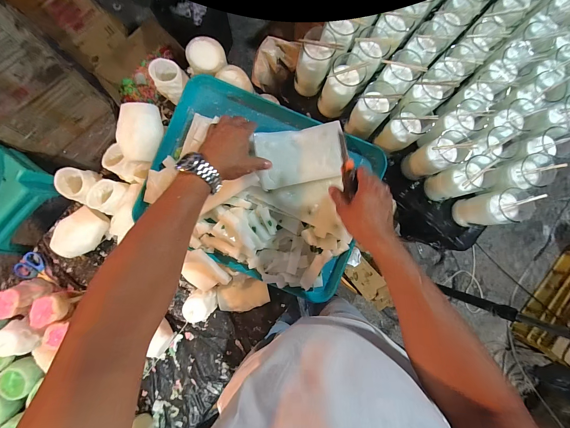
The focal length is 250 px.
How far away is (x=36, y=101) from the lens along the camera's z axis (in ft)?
3.024

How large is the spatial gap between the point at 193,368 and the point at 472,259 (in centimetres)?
148.9

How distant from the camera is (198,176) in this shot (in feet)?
1.184

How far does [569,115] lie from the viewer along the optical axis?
0.562m

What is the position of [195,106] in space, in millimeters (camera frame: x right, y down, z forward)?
(-193, -233, 548)

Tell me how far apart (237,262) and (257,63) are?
0.857 metres

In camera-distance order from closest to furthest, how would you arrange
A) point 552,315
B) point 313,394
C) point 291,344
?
point 313,394 < point 291,344 < point 552,315

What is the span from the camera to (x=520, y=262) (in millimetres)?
1447

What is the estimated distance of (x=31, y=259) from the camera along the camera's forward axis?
0.632 meters

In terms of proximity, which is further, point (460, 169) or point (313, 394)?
point (460, 169)

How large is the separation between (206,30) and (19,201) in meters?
1.037

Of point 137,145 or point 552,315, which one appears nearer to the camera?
point 137,145

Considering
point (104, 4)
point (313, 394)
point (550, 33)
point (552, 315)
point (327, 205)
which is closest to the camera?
point (313, 394)

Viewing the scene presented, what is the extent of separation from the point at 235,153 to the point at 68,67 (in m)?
1.009

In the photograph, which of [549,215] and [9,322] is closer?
[9,322]

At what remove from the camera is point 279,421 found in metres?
0.254

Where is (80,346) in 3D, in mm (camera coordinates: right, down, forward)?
(-195, 127, 241)

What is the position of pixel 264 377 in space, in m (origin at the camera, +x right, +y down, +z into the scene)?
(-0.027, 0.214, 0.330)

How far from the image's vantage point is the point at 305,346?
0.363 m

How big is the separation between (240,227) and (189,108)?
284 mm

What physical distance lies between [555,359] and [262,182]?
1.657 meters

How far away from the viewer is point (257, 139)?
50.0 cm

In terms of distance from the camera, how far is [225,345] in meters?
0.641
